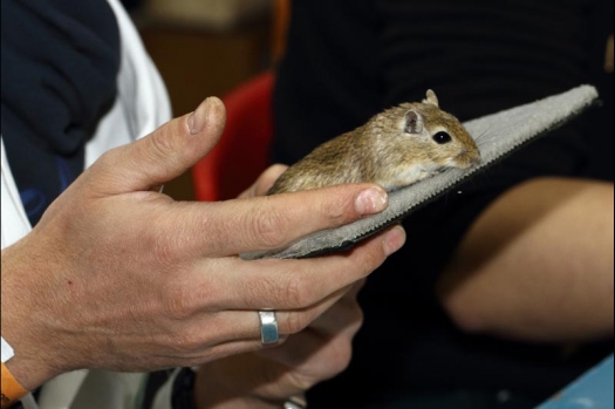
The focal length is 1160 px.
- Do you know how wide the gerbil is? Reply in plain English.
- It measures about 39 millimetres.
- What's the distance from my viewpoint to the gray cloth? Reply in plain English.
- Close to 557 millimetres.
